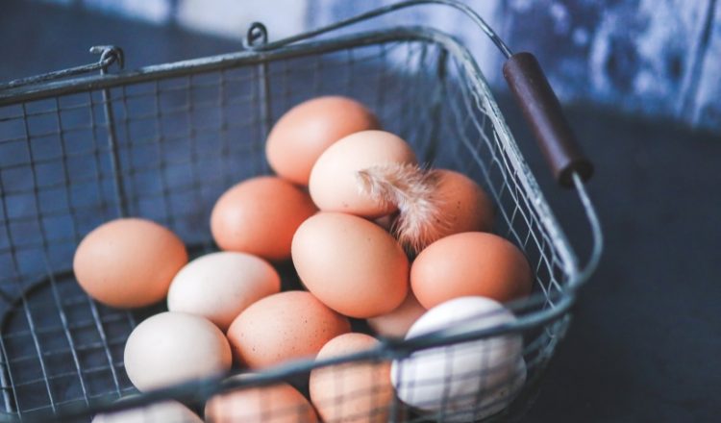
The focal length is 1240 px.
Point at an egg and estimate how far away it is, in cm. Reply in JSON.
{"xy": [470, 269], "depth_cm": 56.2}
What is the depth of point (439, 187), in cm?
61.1
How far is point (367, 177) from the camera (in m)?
0.587
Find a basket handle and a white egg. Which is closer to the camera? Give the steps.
Basket handle: pixel (546, 118), depth ≈ 54.1 cm
White egg: pixel (222, 286), depth ≈ 61.4 cm
Depths: 54.1 < 61.4
Closer to the camera: basket handle
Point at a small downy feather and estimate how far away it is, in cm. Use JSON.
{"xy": [408, 201], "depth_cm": 59.2}
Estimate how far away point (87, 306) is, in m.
0.680
